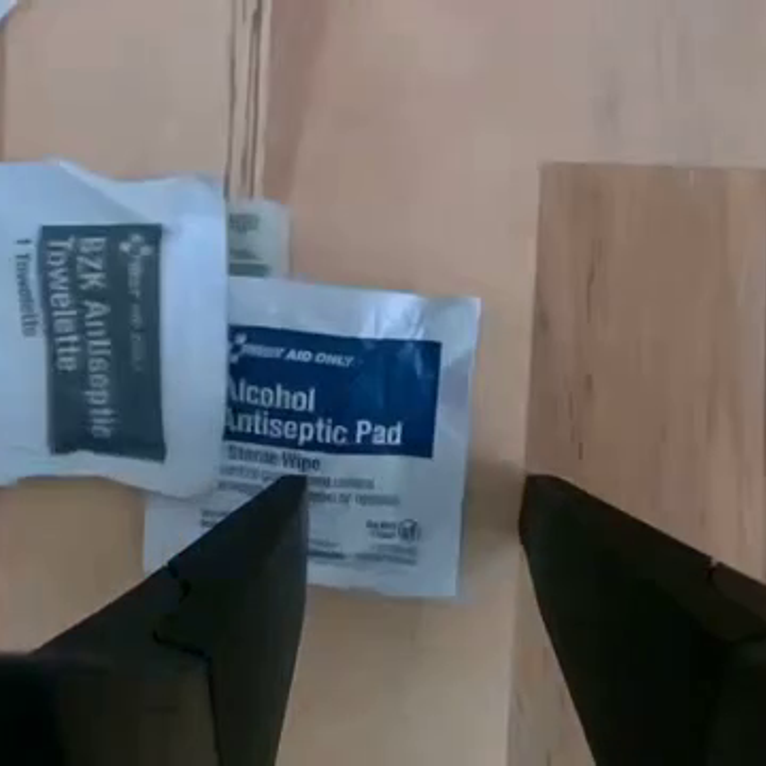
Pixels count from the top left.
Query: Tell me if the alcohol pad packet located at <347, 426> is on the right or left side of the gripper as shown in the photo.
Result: left
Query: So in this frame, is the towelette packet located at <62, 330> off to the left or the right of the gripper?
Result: left
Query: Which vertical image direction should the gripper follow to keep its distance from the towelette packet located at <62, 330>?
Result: down
